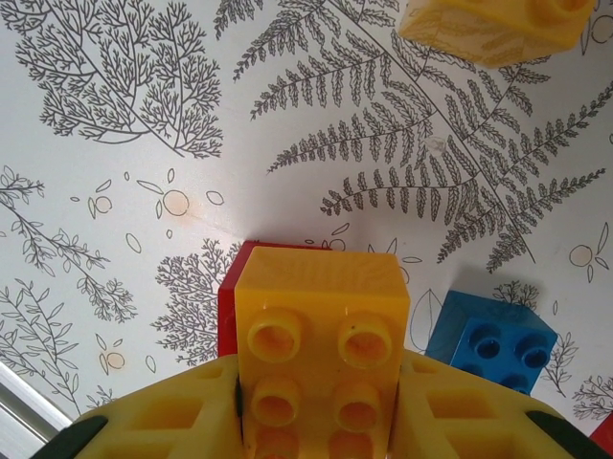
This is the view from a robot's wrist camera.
the blue brick at column 488, row 339 ↔ pixel column 592, row 17 distance (inches):
4.0
far object pixel column 237, row 24 vs pixel column 88, row 328:
pixel column 88, row 328
pixel column 592, row 17 or pixel column 598, row 381 in front:
pixel column 592, row 17
the blue brick at column 488, row 339 depth (from camera) (inches):
4.7
distant one of pixel column 470, row 207, pixel column 452, row 17:
pixel column 470, row 207
pixel column 215, row 290 observed depth (inches):
5.5
